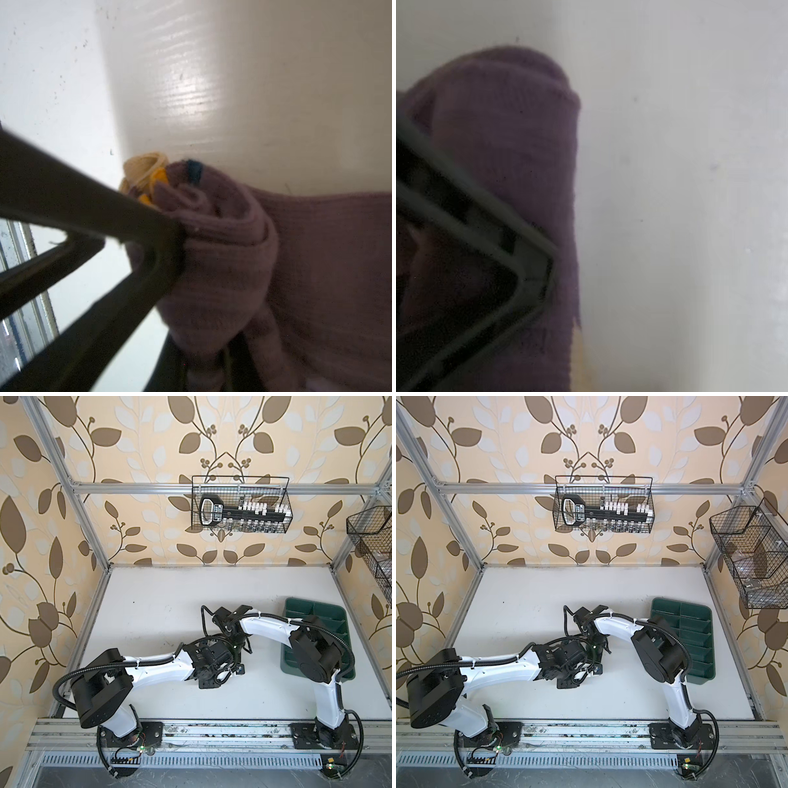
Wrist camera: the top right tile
Question: Which one's further back, point (563, 249) or point (622, 379)?
Answer: point (622, 379)

Question: From the viewpoint of this shot, is point (731, 284) under 19 centimeters away?
Answer: Yes

Question: What's the camera's distance to point (486, 6) in centimeters? Number only.
Answer: 11.0

Question: distance camera point (588, 63)
Give it in centimeters. Number only.
Answer: 10.7

